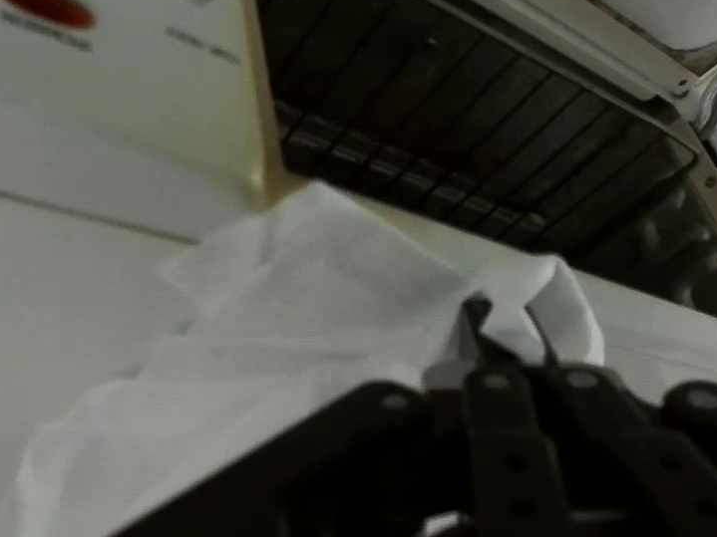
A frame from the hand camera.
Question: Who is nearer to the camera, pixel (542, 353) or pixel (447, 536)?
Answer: Of pixel (542, 353) and pixel (447, 536), nearest the camera position is pixel (447, 536).

